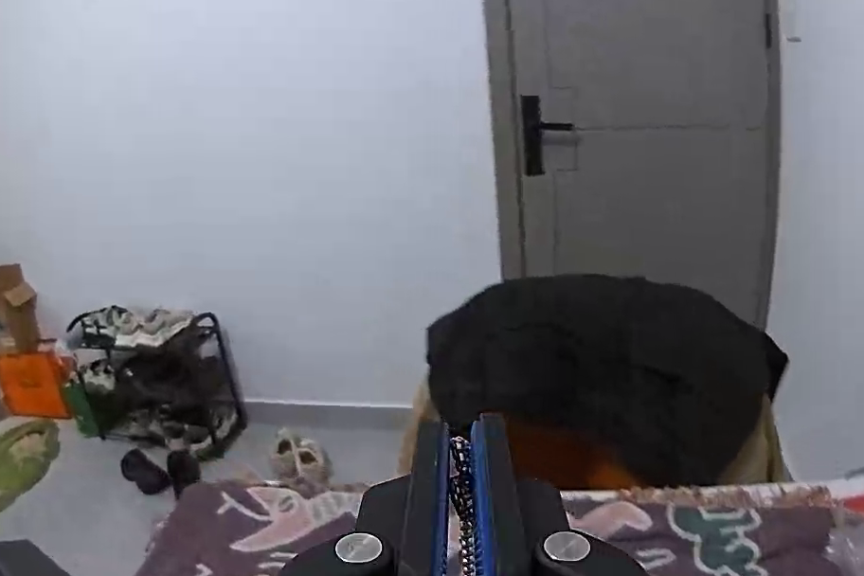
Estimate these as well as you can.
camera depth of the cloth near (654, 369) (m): 0.7
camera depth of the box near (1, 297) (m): 2.0
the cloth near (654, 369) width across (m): 0.2
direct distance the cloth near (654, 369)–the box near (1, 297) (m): 2.6
